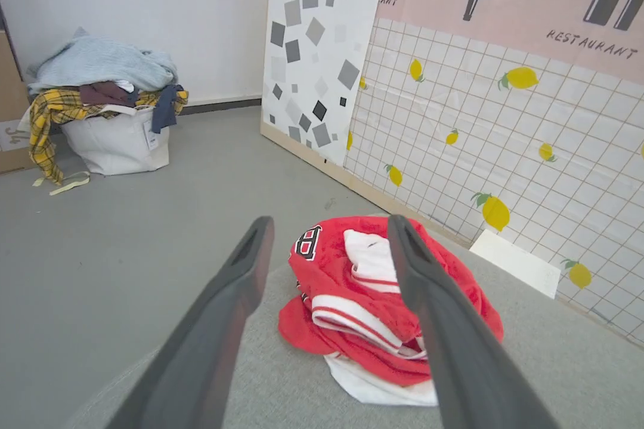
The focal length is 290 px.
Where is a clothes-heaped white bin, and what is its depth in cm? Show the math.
Position in the image: (118, 143)
Edge pixels: (76, 153), (169, 134)
Size in pixels = sqrt((169 - 76)**2 + (153 - 134)**2) = 95 px
Real size ~ 33.1 cm
Distance from the camera = focal length * real size / size in pixels = 290 * 33.1 / 95 = 101.0 cm
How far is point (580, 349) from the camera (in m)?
0.313
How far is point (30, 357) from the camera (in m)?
0.558
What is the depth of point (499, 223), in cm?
86.6
